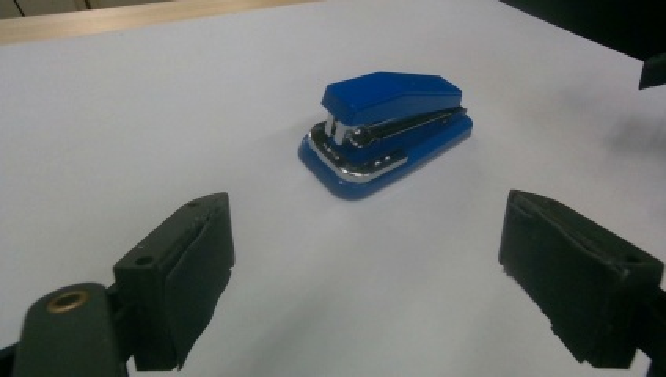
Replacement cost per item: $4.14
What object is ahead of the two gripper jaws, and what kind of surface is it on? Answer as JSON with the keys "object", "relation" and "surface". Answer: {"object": "stapler", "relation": "on", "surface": "white flat surface"}
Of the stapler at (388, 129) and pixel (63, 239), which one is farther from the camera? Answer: That's the stapler at (388, 129).
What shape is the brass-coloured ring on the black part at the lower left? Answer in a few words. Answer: Round
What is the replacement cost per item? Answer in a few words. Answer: $4.14
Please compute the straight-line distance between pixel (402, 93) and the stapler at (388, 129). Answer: Straight line: 26 mm.
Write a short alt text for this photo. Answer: Blue stapler in front of a black gripper
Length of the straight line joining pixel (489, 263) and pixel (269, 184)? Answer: Approximately 130 mm.
